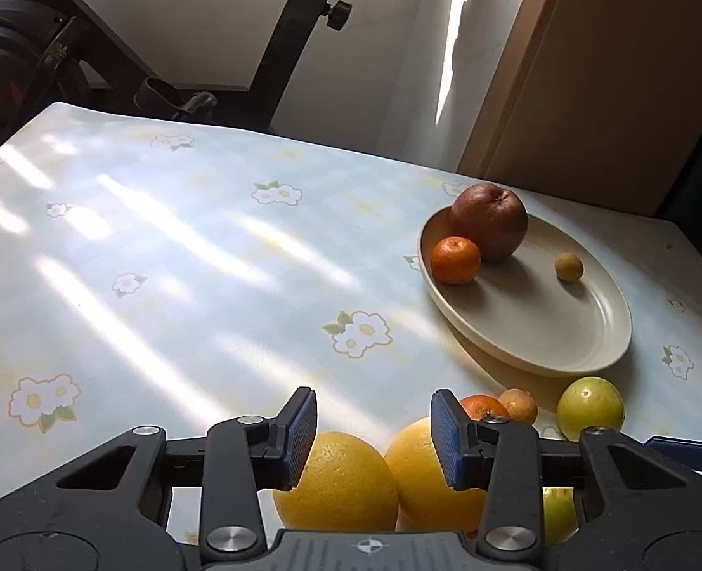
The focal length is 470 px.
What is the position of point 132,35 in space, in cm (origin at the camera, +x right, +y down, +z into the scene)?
(-52.3, -58.9, 93.0)

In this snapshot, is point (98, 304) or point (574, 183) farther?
point (574, 183)

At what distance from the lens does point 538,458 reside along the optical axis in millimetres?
81

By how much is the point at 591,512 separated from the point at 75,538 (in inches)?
3.33

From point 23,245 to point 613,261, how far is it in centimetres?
56.9

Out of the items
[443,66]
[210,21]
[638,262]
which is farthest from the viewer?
[210,21]

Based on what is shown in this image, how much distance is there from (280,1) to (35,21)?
536mm

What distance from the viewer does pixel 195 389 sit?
26.1 cm

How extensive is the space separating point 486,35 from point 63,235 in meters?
0.585

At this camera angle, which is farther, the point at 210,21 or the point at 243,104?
the point at 210,21

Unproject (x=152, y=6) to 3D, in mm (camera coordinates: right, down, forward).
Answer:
(-465, -641, 892)

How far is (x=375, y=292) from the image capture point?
0.352 metres

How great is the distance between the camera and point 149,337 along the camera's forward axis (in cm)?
27.9

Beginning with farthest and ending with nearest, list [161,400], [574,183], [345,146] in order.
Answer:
[345,146] > [574,183] > [161,400]

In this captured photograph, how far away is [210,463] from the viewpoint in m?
0.084

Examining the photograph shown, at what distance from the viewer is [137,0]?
0.878m

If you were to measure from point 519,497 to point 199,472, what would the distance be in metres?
0.065

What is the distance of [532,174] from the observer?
56.9 cm

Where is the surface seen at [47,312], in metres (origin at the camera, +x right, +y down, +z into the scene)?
(-0.202, 0.017, 0.270)

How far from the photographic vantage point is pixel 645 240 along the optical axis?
535mm

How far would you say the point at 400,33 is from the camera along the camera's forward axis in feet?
3.278

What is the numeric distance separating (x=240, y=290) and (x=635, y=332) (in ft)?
1.146

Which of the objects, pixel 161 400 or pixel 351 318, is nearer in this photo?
pixel 161 400
